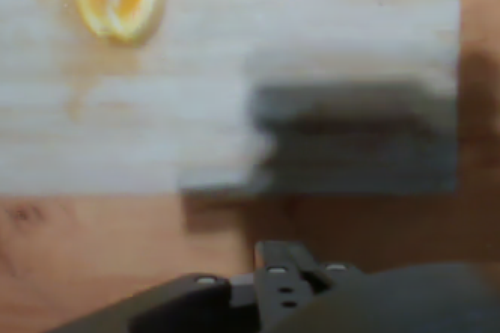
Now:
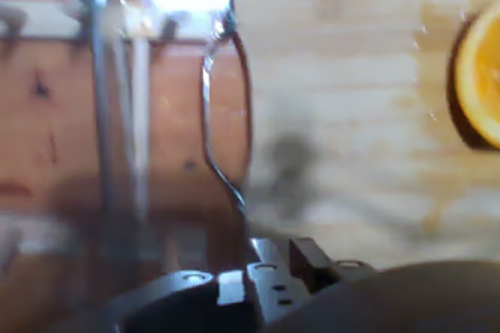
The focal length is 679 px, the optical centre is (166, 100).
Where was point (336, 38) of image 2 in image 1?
out of view
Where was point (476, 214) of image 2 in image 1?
[114, 101]
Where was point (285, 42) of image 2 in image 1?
out of view
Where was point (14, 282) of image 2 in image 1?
out of view
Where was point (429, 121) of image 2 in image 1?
[65, 14]
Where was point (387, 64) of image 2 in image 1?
out of view
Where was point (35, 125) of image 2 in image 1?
out of view
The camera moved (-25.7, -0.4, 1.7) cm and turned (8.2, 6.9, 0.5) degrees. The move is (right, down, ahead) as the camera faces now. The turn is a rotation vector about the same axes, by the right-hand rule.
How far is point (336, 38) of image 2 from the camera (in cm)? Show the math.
In image 1: out of view, so can't triangulate
Depth by eye ≈ 38.0 cm
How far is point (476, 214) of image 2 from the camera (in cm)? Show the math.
In image 1: (114, 101)
Lens distortion: small
With the camera's turn undone = (114, 101) rotated by (-8.2, -6.9, -0.5) degrees = (30, 201)
Shift in x = 30 - 476 = -446 px
Pixels from centre = 30 - 166 = -136 px
Depth = (focal length × move right - pixels from centre × move ahead) / shift = (679 × (-25.7) - (-136) × 1.7) / (-446) = (-17450.3 - (-231.2)) / (-446) = -17219.1 / (-446) = 38.6 cm
